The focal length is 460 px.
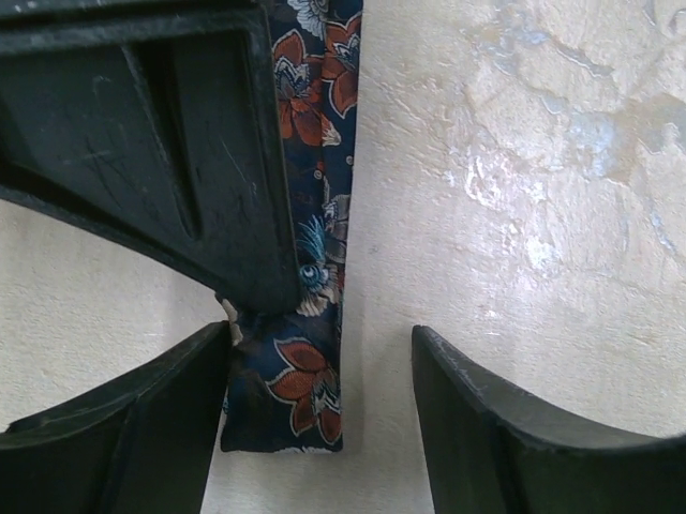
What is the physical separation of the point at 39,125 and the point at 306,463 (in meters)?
0.122

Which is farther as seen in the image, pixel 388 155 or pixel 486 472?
pixel 388 155

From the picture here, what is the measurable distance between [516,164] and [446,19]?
0.192 feet

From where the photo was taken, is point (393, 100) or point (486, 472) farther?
point (393, 100)

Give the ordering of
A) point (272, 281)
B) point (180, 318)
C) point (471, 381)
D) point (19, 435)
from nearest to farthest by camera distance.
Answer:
1. point (19, 435)
2. point (471, 381)
3. point (272, 281)
4. point (180, 318)

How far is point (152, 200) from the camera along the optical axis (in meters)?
0.101

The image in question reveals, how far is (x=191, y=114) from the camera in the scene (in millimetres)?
91

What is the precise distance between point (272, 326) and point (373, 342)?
3.7 cm

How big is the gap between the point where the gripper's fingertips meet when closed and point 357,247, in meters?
0.032

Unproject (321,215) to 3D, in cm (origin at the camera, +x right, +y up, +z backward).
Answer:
(-0.7, 1.3, -14.8)

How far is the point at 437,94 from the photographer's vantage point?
0.164 metres

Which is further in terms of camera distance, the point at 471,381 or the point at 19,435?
the point at 471,381

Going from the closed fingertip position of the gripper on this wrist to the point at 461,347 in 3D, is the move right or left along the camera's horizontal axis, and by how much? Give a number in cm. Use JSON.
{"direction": "right", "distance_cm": 4.8}

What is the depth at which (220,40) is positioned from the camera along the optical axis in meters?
0.081

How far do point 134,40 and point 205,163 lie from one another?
1.09 inches

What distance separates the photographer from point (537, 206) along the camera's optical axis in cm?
16.1

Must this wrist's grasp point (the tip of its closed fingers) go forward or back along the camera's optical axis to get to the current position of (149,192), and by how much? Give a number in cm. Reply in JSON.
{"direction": "back", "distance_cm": 4.9}

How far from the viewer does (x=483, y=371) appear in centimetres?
10.4

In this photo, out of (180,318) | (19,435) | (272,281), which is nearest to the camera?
(19,435)

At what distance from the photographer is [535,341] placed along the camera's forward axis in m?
0.157

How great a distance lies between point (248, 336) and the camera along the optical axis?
13.8 centimetres

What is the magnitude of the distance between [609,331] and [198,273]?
0.136 meters

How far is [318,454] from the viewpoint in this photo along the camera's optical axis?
152 millimetres

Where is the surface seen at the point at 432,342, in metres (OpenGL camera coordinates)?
(0.025, -0.024, -0.131)

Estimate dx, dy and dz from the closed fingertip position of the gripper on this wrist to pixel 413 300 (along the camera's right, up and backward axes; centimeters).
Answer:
(3.1, 1.0, -0.9)

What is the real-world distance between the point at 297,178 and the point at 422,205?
0.045 m

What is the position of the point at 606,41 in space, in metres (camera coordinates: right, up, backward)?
(0.096, 0.079, -0.167)
